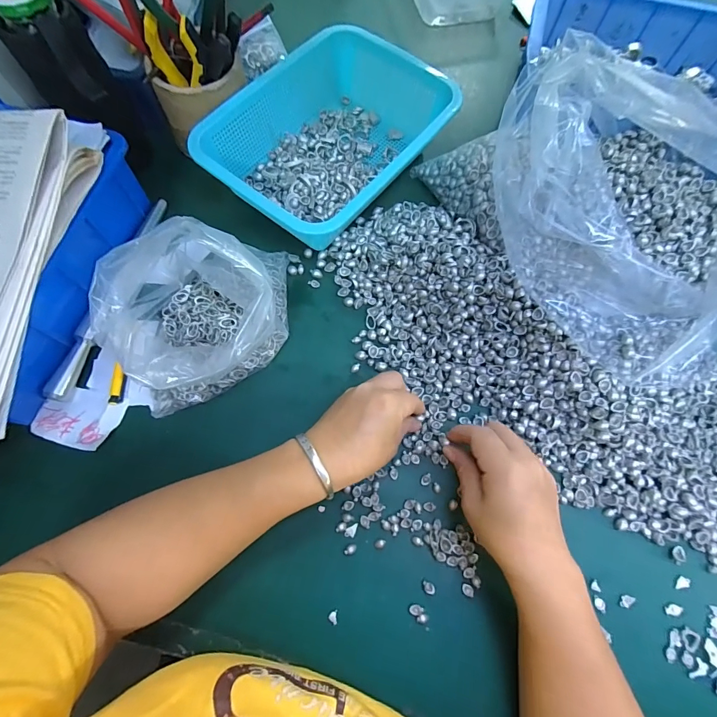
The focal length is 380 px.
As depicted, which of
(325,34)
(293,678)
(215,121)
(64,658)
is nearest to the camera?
(64,658)

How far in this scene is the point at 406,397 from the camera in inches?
12.22

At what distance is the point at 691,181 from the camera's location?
37.9cm

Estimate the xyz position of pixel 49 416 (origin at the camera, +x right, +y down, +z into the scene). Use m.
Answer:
(-0.288, 0.054, 0.353)

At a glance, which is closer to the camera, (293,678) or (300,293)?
(293,678)

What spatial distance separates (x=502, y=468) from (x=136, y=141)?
526 mm

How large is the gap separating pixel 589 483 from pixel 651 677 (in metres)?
0.14

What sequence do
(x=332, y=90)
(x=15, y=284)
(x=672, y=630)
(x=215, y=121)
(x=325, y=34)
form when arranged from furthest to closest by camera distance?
(x=332, y=90)
(x=325, y=34)
(x=215, y=121)
(x=672, y=630)
(x=15, y=284)

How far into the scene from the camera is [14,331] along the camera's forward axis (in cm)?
27.7

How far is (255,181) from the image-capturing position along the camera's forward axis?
0.44 m

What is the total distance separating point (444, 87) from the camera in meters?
0.42

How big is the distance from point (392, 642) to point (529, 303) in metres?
0.32

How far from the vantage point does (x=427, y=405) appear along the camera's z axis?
0.37m

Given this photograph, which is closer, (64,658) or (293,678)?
(64,658)

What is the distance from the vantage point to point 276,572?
31.8 centimetres

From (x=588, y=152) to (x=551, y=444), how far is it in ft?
0.98

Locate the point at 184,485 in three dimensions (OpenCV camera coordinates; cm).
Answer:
(-12.9, 9.4, 28.1)

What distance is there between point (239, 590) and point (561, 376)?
1.106 ft

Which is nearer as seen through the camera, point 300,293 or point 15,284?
point 15,284

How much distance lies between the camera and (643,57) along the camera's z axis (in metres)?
0.51

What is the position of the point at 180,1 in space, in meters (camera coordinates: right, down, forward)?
(-0.185, -0.370, 0.393)

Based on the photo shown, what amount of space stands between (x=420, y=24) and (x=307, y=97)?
0.25 meters

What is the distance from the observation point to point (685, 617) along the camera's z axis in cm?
31.0
